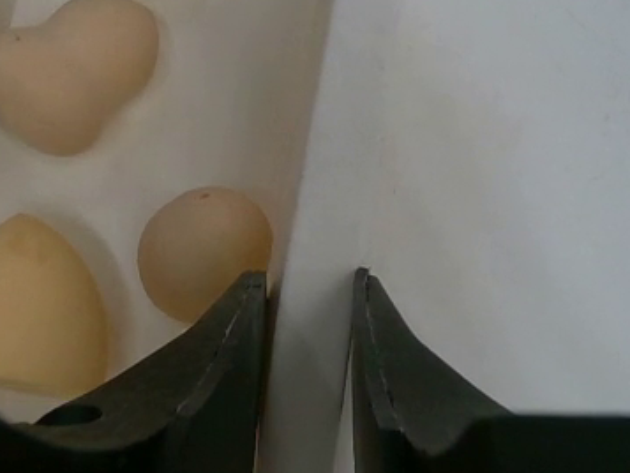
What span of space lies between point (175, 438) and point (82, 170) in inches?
5.93

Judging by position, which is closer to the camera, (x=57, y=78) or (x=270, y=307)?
(x=270, y=307)

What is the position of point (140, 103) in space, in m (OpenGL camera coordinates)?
(-0.054, 0.041, -0.213)

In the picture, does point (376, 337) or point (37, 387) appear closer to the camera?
point (376, 337)

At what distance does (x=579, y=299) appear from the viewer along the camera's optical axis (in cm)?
23.0

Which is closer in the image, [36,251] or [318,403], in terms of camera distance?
[318,403]

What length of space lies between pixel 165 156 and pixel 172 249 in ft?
0.131

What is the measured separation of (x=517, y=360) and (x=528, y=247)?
3.9 cm

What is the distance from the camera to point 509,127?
0.239m

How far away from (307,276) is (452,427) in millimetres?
78

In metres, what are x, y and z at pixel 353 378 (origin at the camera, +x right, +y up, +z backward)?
(0.008, -0.028, -0.136)

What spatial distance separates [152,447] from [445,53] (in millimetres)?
203

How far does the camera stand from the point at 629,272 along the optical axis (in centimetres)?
23.7

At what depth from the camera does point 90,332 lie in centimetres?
18.5

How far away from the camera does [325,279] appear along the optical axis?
0.482 feet

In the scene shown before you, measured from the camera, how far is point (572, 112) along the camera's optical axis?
24.6cm

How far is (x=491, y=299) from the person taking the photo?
0.724ft

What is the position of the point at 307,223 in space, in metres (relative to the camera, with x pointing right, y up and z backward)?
(-0.001, 0.003, -0.149)

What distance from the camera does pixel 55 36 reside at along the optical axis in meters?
0.193

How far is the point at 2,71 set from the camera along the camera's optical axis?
0.186 meters

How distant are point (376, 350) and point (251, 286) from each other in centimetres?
4.1

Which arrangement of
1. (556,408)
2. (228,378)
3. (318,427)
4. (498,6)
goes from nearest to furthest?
1. (228,378)
2. (318,427)
3. (556,408)
4. (498,6)

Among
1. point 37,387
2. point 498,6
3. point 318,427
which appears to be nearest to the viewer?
point 318,427
